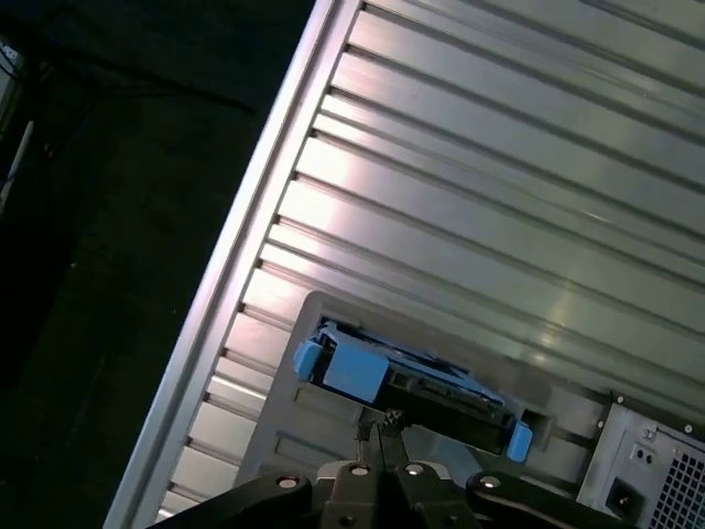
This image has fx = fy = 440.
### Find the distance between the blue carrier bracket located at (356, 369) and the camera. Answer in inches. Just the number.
8

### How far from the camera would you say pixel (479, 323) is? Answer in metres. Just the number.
0.37

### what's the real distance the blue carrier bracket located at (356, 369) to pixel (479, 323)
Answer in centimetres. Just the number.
19

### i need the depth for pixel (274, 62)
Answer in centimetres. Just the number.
118

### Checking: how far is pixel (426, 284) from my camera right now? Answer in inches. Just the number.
14

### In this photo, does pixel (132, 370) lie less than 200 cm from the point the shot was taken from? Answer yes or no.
Yes.

